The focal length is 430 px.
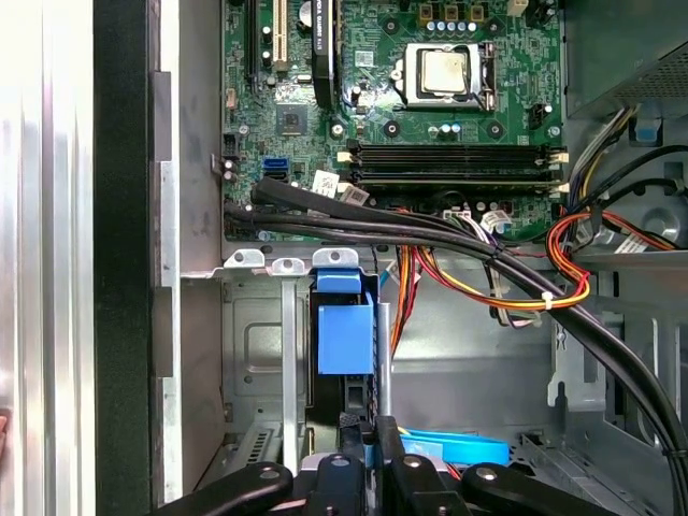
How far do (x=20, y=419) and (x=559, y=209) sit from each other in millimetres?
419

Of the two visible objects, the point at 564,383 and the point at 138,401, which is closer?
the point at 138,401

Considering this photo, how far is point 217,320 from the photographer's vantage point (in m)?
0.30

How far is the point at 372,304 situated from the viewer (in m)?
0.16

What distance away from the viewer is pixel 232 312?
310 millimetres

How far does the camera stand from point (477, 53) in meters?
0.30

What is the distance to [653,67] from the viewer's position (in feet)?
0.77

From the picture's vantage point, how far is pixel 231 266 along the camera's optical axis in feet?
0.52

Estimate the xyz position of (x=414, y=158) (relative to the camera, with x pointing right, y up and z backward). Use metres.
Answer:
(0.049, 0.073, -0.295)

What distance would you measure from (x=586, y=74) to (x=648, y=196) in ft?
0.34

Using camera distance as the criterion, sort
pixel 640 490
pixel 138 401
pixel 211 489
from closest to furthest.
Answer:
pixel 211 489 < pixel 138 401 < pixel 640 490

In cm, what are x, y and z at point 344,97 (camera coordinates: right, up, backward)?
(0.0, 11.7, -29.8)

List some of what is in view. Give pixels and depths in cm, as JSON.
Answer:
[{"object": "blue carrier", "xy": [345, 340], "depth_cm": 16.1}]

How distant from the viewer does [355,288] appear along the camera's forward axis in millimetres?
158

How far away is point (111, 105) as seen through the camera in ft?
0.47

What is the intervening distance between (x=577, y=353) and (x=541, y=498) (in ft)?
0.64

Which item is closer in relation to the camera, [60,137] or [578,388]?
[578,388]

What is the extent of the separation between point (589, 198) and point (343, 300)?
0.731ft
